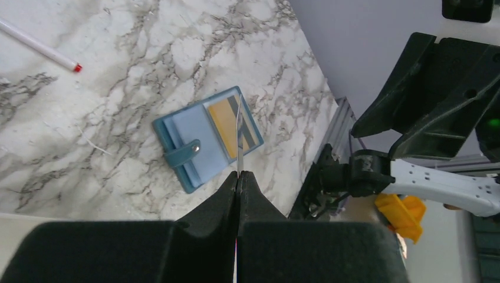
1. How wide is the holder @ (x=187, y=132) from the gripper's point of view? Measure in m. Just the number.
0.099
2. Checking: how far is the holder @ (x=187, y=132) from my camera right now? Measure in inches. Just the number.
12.9
